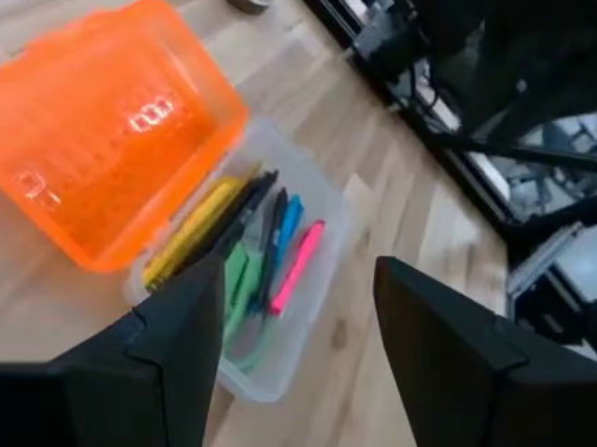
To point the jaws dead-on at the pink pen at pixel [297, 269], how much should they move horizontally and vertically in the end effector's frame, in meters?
0.015 right, 0.126 down

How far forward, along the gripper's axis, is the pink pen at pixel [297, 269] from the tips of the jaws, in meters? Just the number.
0.238

